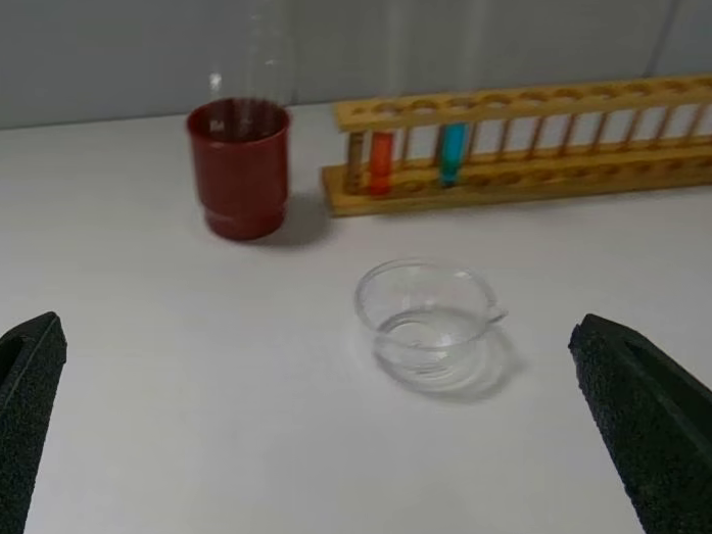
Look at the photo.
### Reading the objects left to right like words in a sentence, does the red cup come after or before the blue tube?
before

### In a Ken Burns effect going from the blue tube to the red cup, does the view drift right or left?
left

